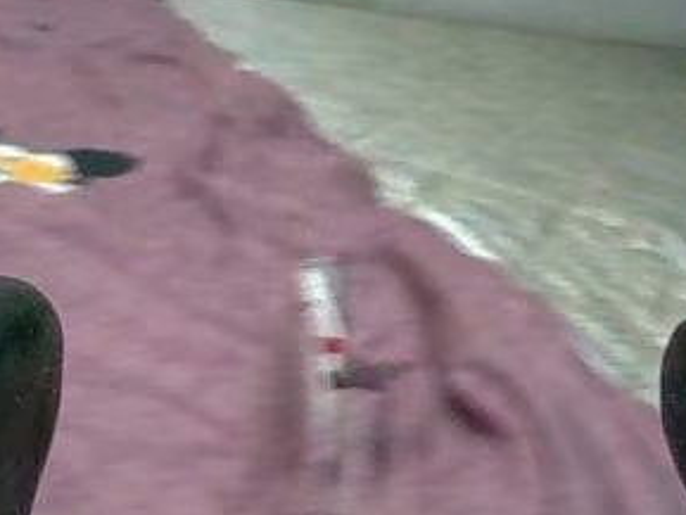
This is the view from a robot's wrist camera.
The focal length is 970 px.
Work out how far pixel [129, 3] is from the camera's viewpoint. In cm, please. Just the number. 106.6
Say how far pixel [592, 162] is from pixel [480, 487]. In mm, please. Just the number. 739
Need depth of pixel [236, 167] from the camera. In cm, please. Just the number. 65.8
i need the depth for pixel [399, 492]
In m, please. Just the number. 0.254
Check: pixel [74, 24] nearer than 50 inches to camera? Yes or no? Yes.
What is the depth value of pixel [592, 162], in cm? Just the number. 95.9
